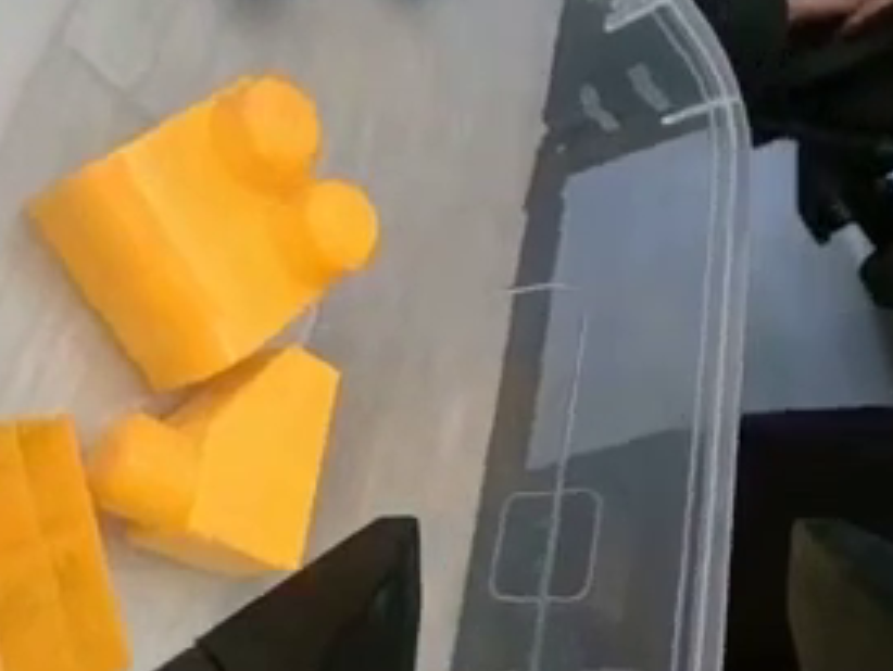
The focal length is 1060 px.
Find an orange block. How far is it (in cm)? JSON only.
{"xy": [200, 232], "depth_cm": 28.2}
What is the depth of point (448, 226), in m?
0.43
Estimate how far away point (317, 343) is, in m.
0.36
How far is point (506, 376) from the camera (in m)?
0.45
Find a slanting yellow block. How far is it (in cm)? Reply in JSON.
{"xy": [206, 473], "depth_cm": 28.1}
